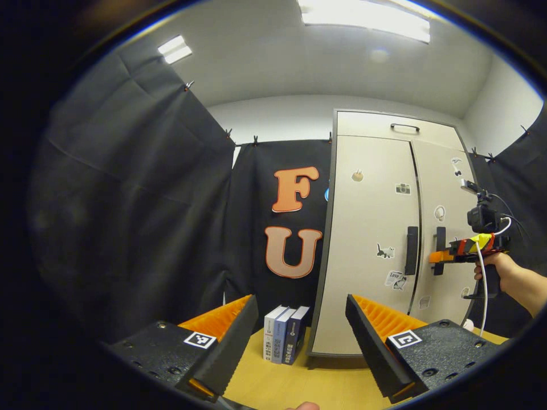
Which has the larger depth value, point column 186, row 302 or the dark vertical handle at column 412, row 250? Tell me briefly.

Point column 186, row 302 is more distant.

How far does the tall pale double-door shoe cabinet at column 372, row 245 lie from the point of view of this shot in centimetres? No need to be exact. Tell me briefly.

The tall pale double-door shoe cabinet at column 372, row 245 sits about 43 centimetres away.

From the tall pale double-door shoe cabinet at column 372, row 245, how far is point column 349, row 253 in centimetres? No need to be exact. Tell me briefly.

The distance is about 7 centimetres.

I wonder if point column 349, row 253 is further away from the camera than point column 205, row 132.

No

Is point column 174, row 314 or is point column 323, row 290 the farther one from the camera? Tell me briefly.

Looks like point column 174, row 314.

